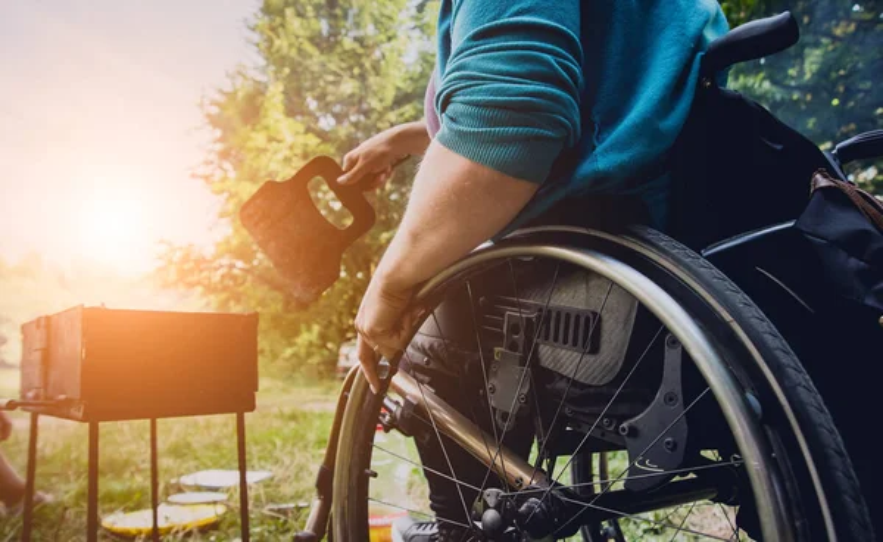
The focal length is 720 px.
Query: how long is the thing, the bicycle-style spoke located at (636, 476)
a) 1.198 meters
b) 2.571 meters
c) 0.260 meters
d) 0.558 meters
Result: c
